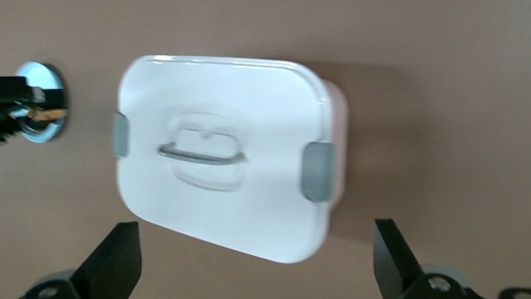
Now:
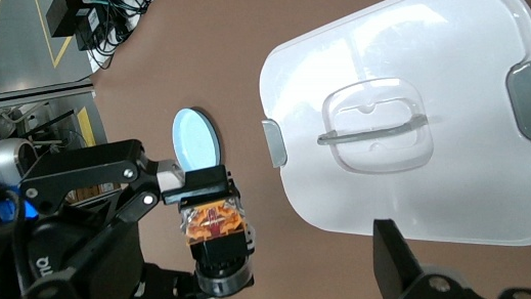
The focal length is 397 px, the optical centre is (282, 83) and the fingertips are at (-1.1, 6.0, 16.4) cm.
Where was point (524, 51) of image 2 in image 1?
[320, 135]
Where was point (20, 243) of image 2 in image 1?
out of view
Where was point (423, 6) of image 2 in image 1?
[265, 76]
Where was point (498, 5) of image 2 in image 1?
[311, 98]
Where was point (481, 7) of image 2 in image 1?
[300, 94]
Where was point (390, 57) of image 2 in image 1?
[233, 103]
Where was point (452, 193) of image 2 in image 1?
[245, 215]
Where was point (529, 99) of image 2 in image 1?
[311, 169]
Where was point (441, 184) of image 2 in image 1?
[239, 207]
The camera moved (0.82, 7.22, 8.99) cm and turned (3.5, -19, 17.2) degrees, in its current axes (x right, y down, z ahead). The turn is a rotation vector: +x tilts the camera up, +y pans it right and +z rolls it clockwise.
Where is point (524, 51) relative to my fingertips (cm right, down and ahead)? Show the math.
Same point in image 1: (320, 135)
Lens distortion: small
With the camera's turn undone = (320, 135) rotated by (-3.5, 19, -17.2) degrees = (482, 130)
Parallax in y = 130 − 51 = 79 px
Pixels from centre = 130 − 83 = 47 px
Depth = (focal length × move down − pixels from centre × move ahead) / parallax = (397 × 7.22 − 47 × 8.99) / 79 = (2866.34 − 422.53) / 79 = 2443.81 / 79 = 30.9 cm
Right of the camera ≈ 19.0 cm
Down from the camera ≈ -2.5 cm
Offset = (right, down, depth) − fingertips = (19.0, -2.5, 30.9) − (-1.1, 6.0, 16.4) = (20.1, -8.5, 14.5) cm
Between the fingers? no
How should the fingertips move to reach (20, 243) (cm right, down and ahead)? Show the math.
Same point in image 1: out of view, so can't triangulate
Estimated depth ≈ 21.6 cm
Right of the camera ≈ -14.4 cm
Down from the camera ≈ 8.8 cm
Offset = (right, down, depth) − fingertips = (-14.4, 8.8, 21.6) − (-1.1, 6.0, 16.4) = (-13.3, 2.8, 5.2) cm
Between the fingers? no
